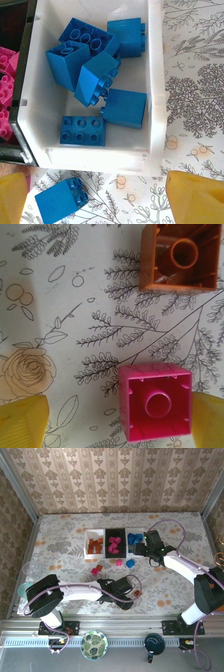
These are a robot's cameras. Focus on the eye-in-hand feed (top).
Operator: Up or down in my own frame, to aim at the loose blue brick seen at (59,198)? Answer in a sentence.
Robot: Judging by the wrist camera, the tool tip reaches alignment with the loose blue brick seen at (59,198) by moving down.
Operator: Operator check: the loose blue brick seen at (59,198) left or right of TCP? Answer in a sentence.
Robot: In the photo, the loose blue brick seen at (59,198) is found to the left of the gripper.
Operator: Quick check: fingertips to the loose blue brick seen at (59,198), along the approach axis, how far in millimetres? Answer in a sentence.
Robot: Only counting the approach direction, the loose blue brick seen at (59,198) is forward of the fingertip plane by 57 mm.
